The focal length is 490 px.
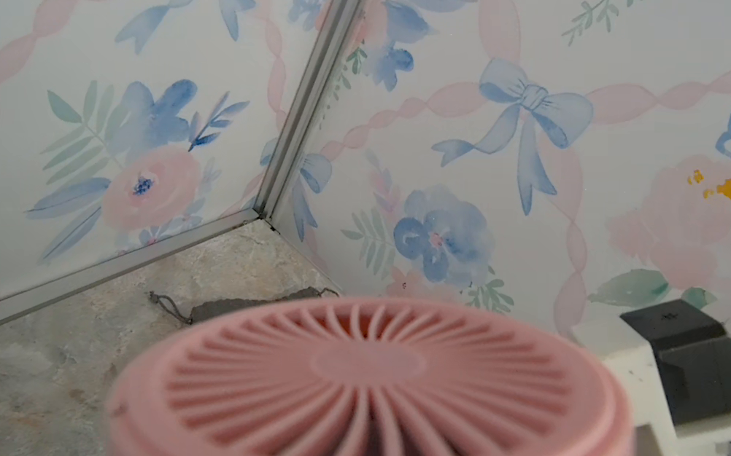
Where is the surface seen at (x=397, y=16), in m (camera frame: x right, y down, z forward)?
(0.044, -0.272, 0.657)

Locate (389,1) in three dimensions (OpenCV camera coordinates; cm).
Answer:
(3.2, -29.3, 65.9)

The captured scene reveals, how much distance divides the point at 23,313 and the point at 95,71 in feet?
0.81

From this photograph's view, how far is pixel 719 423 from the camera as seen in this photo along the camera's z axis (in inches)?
6.21

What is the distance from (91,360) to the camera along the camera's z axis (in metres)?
0.50

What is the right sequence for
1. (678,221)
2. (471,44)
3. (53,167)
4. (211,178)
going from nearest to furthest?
(53,167)
(678,221)
(471,44)
(211,178)

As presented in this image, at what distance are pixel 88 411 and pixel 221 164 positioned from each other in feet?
1.12

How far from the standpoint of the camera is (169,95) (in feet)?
1.77

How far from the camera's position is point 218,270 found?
66.9cm

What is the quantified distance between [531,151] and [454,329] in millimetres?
562

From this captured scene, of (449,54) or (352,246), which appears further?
(352,246)

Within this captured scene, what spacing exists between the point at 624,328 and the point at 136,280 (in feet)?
1.86

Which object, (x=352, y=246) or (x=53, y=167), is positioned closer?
(x=53, y=167)

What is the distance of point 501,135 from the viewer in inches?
24.77

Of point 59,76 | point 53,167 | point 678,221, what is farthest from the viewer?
point 678,221

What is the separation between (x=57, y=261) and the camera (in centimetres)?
55.4

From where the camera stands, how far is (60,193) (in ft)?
1.64

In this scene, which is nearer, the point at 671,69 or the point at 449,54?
the point at 671,69

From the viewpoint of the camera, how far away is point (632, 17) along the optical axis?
20.62 inches

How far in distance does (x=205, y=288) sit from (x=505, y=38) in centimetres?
47.9

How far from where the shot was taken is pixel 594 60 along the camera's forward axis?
1.812 feet

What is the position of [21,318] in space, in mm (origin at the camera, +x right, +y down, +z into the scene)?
(-346, 84, 497)

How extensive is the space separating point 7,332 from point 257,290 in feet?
0.91
